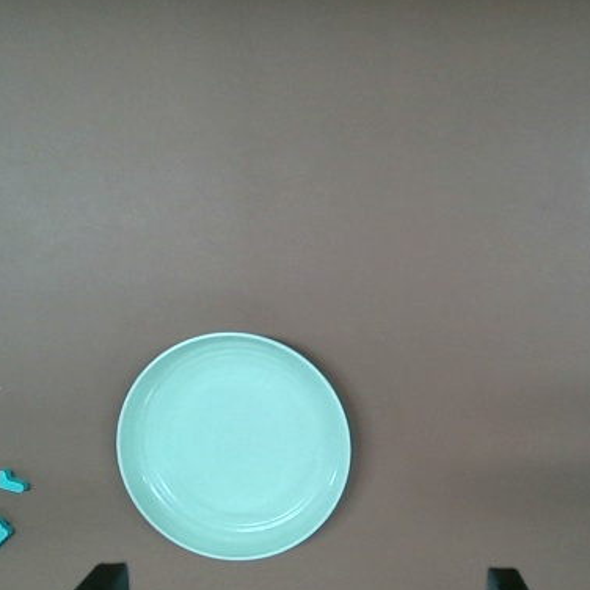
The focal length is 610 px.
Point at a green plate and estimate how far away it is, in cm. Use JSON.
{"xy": [234, 447], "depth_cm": 53.2}
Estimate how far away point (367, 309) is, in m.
0.518
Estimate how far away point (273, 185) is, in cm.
50.6
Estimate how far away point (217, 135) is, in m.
0.502
